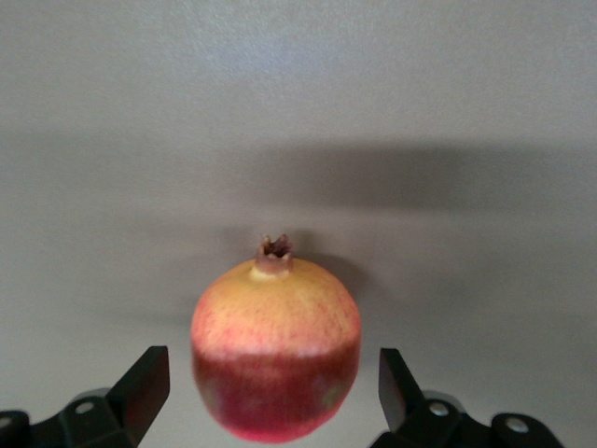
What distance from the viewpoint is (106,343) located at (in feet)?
0.728

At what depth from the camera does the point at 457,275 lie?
18.3 centimetres

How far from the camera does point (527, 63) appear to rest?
14.8 centimetres

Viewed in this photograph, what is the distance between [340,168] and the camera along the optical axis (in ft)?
0.561

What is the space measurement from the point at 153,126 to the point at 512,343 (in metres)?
0.217

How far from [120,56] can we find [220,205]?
0.082m

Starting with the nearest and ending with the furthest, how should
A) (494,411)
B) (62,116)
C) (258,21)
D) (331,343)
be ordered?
(331,343)
(258,21)
(62,116)
(494,411)

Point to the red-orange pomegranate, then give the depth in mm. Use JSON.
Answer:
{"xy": [276, 355], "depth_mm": 127}

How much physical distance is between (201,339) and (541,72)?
0.575 feet

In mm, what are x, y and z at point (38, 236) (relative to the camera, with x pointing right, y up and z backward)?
(-148, -6, -202)

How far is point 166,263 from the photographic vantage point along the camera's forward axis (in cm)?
19.8

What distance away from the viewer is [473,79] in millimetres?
152

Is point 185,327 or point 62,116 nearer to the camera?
point 62,116

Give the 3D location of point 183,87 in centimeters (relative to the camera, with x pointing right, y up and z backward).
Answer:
(-5.4, 6.4, -16.6)

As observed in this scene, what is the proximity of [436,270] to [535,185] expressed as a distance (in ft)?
0.196

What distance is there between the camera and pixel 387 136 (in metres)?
0.164

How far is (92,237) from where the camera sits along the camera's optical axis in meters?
0.197

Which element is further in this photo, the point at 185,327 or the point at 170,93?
the point at 185,327
